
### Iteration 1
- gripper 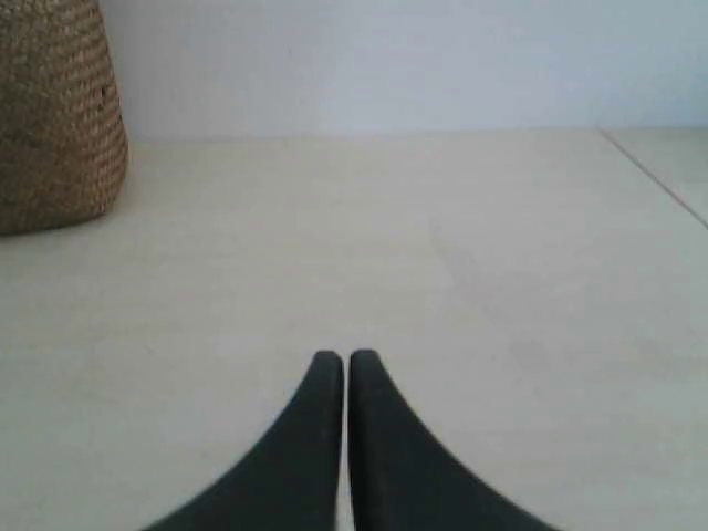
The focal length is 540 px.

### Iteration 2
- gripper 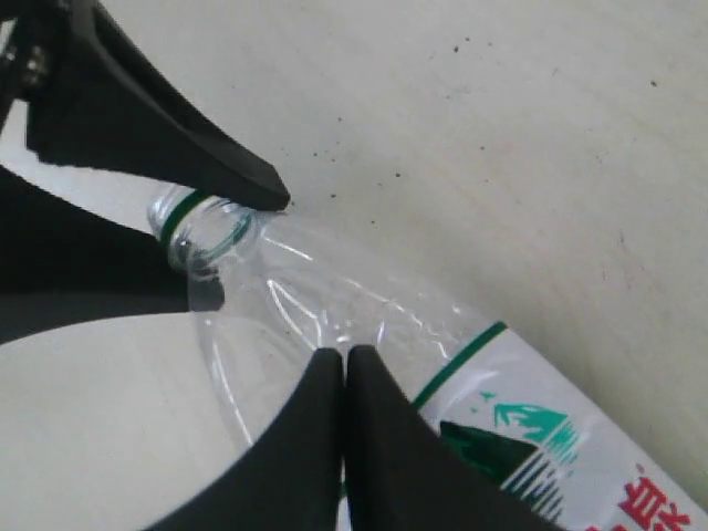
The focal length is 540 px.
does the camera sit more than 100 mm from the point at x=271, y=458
No.
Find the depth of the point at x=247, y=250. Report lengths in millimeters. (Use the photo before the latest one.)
467 mm.
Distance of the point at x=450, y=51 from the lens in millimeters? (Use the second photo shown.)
152 mm.
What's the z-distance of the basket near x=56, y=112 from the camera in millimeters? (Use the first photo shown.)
455 mm.
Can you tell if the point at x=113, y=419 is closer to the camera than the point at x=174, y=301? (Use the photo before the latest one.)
Yes.
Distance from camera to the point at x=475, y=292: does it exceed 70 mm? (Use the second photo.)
Yes.
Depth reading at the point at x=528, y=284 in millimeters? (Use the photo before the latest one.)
425 mm.
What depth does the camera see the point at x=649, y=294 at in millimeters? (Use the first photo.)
413 mm.
